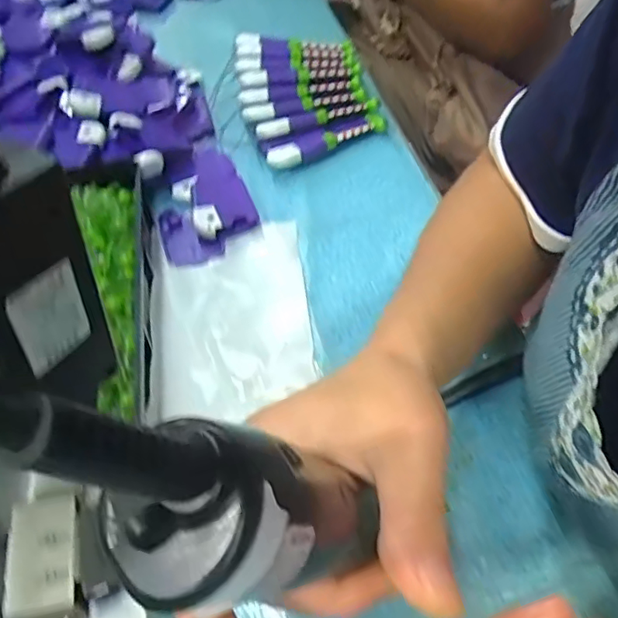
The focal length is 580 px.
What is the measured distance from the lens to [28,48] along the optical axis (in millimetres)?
552

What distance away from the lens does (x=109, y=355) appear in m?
0.270

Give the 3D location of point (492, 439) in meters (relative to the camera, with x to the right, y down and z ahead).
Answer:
(0.115, 0.082, 0.365)

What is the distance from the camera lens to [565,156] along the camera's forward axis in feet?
0.924

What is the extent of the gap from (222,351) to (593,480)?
0.261m

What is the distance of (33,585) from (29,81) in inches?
18.36

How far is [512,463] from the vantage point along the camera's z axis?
354mm

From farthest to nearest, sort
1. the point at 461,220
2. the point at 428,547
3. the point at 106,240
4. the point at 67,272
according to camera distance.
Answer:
the point at 106,240 → the point at 461,220 → the point at 67,272 → the point at 428,547

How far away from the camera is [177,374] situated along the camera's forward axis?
1.286ft

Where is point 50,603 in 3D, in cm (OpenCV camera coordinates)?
(-9.8, 11.2, 22.1)

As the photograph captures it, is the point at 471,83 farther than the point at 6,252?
Yes

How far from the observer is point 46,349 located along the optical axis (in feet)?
0.748

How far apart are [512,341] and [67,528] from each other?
11.32 inches

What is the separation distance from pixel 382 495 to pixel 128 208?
322mm

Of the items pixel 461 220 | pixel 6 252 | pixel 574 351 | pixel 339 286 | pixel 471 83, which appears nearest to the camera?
pixel 6 252

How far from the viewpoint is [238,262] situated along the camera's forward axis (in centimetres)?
46.4

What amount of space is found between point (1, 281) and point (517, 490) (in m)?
0.295

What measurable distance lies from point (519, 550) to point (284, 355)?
7.33 inches

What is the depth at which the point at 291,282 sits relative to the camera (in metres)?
0.449

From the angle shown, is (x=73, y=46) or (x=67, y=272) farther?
(x=73, y=46)

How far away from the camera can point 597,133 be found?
0.833 ft

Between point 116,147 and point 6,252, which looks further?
point 116,147

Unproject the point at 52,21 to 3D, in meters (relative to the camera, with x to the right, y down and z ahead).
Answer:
(-0.254, -0.284, 0.574)
